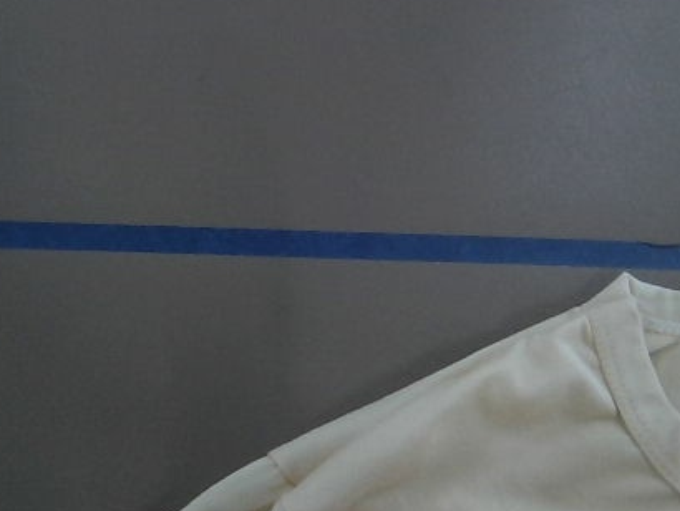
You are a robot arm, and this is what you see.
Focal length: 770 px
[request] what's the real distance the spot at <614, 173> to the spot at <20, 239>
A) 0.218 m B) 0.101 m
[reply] A
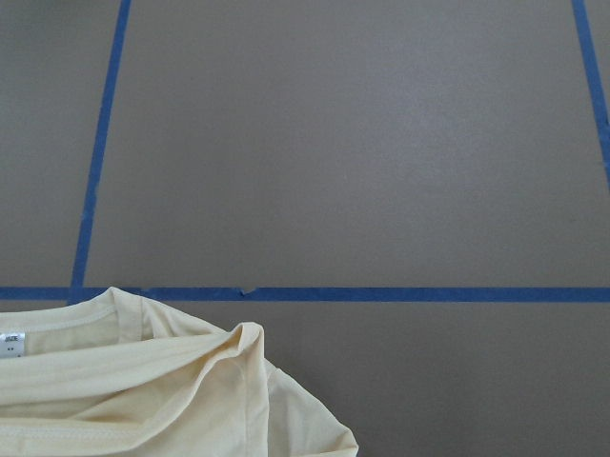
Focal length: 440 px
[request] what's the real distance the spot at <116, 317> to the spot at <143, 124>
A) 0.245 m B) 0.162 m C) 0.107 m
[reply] B
